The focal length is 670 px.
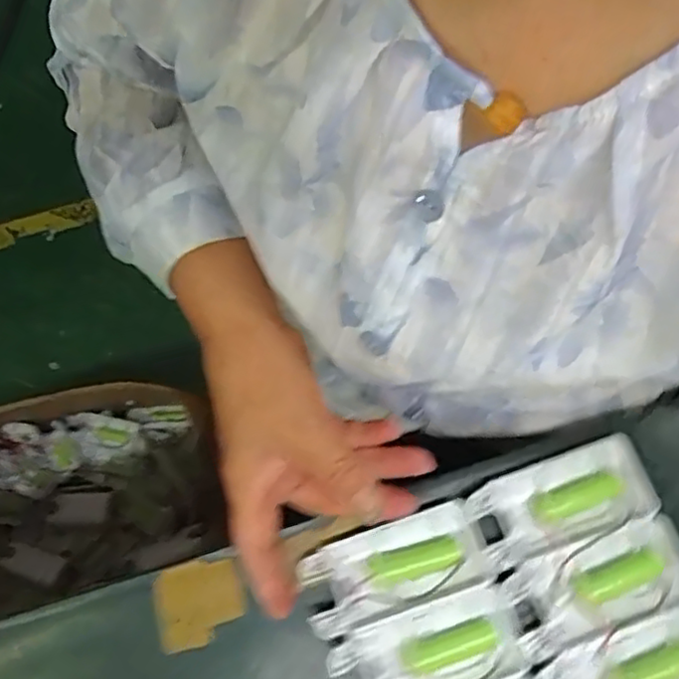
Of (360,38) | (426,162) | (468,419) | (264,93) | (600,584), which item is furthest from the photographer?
(468,419)

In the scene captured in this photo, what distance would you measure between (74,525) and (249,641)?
61.4 cm

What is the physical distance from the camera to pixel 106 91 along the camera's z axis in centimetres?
37.0

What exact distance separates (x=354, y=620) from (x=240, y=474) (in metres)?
0.10

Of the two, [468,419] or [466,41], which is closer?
[466,41]

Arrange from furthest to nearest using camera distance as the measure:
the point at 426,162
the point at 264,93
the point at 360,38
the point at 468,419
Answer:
1. the point at 468,419
2. the point at 264,93
3. the point at 426,162
4. the point at 360,38

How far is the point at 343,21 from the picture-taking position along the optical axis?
23.0 cm

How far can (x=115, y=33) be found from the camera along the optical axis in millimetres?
321

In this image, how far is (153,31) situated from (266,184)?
0.08 metres

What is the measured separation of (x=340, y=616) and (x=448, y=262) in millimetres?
201

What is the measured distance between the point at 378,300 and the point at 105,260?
1.07 meters

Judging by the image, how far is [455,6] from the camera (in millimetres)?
224

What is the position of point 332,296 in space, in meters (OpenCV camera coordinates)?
(-0.003, -0.021, 0.319)

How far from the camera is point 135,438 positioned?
3.061ft

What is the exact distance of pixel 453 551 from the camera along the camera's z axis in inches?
14.37

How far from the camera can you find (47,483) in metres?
0.88

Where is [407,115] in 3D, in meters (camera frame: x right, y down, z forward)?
(0.025, -0.083, 0.243)

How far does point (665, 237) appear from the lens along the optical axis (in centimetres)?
24.7

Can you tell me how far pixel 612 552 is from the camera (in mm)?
380

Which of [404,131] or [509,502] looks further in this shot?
[509,502]

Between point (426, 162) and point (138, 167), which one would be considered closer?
point (426, 162)

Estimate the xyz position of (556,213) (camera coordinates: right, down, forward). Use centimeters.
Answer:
(7.8, -4.6, 24.4)

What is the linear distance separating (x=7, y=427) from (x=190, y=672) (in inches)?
25.22
